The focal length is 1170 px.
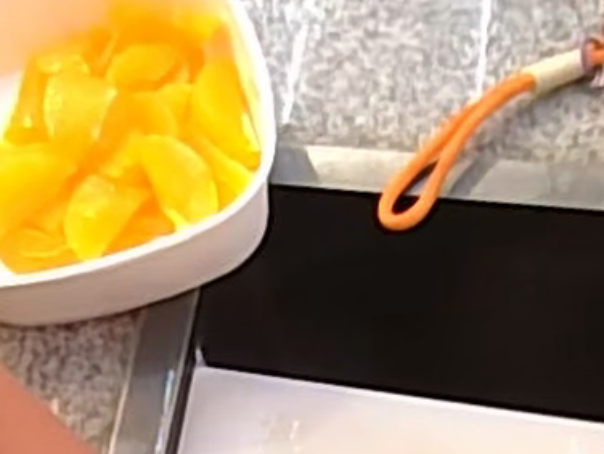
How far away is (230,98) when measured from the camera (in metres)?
0.532

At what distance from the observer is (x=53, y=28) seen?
56.1cm

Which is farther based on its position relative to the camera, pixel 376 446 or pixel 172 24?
pixel 172 24

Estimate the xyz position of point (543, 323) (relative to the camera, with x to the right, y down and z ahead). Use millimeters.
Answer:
(124, 49, 591)

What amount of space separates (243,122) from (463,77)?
11.3 cm

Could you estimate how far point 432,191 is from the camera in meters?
0.525

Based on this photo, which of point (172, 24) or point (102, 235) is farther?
point (172, 24)

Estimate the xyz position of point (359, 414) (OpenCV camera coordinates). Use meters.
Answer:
(0.025, 0.081, 0.500)

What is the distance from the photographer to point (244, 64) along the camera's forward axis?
0.517m

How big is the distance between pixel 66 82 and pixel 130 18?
48 millimetres

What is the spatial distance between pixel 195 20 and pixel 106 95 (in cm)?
5.9

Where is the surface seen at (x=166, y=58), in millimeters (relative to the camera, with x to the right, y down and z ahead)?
(-63, -78, 545)

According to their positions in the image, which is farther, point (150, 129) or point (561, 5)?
point (561, 5)

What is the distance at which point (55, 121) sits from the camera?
1.662 ft

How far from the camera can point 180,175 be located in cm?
49.7

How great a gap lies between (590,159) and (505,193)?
4.6 cm

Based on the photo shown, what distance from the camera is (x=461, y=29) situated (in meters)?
0.577

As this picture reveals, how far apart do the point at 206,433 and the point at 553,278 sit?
191 mm

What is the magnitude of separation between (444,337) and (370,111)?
128 mm

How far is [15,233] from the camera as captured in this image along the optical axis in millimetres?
511
